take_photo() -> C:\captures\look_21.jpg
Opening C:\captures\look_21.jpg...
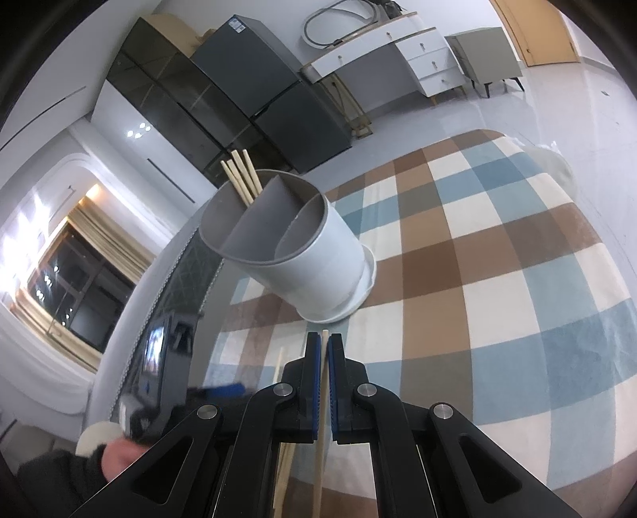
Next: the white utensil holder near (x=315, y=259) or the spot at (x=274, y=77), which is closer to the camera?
the white utensil holder near (x=315, y=259)
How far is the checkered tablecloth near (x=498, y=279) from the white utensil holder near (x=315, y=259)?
about 0.171 meters
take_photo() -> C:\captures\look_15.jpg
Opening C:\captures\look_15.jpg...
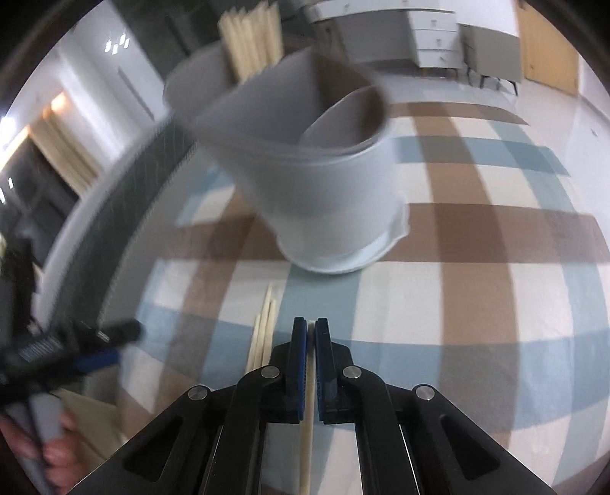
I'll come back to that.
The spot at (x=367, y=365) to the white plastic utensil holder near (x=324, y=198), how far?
about 0.109 meters
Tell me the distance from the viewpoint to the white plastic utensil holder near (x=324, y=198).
about 0.113 meters
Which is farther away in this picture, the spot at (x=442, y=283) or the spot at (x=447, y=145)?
the spot at (x=447, y=145)
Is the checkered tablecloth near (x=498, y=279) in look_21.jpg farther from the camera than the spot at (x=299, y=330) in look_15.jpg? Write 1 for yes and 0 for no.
1
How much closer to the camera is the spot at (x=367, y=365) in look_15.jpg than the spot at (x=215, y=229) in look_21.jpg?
0.094 meters
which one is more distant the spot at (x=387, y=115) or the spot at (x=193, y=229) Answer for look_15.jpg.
the spot at (x=193, y=229)
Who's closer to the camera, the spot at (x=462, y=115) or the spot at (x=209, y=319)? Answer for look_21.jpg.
the spot at (x=209, y=319)
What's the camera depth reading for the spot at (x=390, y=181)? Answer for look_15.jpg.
about 0.130 meters
